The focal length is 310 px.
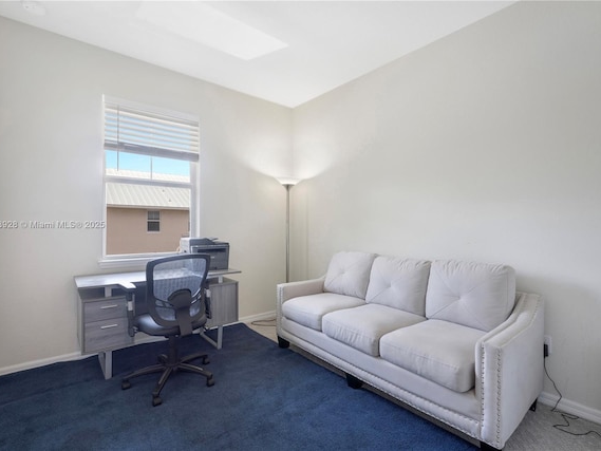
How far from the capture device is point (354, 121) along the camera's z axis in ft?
11.6

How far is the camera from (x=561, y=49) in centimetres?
207

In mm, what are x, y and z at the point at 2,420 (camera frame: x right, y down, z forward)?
(-1863, 1223, 1966)

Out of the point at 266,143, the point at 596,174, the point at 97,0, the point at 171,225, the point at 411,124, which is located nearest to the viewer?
the point at 596,174

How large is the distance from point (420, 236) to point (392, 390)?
1.43m

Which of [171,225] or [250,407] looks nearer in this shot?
[250,407]

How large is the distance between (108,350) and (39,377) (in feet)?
2.03

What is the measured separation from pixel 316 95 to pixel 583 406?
3.88 metres

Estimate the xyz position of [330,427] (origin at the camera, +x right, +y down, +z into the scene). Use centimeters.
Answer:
(18, 125, 189)

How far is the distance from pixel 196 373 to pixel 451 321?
204cm

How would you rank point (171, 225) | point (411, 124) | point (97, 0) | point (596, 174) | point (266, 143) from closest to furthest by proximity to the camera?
point (596, 174) < point (97, 0) < point (411, 124) < point (171, 225) < point (266, 143)

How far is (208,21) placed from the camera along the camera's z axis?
256 cm

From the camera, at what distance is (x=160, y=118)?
11.0ft

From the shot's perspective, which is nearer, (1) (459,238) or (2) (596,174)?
(2) (596,174)

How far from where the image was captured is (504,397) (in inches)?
62.4

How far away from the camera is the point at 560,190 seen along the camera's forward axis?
208cm

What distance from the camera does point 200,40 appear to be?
2791 millimetres

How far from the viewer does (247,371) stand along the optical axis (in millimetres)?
2605

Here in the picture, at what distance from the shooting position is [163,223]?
345 cm

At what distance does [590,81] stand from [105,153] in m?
3.96

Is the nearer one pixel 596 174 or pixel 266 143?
pixel 596 174

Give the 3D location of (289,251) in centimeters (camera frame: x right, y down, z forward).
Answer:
(-15, 38, 440)

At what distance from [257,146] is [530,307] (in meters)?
3.36
